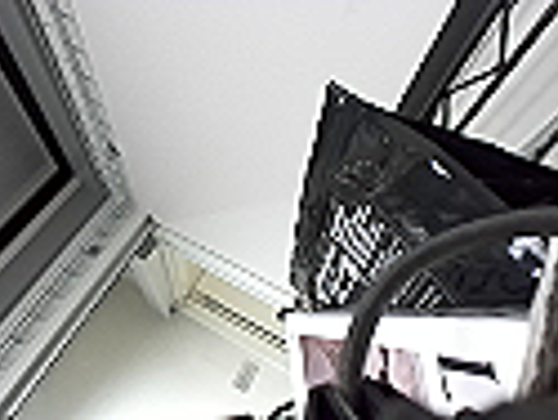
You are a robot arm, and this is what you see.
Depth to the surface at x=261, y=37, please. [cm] 71.1 cm
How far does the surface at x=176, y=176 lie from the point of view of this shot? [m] 1.265 m
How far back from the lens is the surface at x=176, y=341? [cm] 263.5 cm
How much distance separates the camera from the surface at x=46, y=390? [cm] 242.8 cm
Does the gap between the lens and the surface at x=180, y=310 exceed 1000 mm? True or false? true
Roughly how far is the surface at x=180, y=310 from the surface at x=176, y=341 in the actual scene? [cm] 20.8 cm
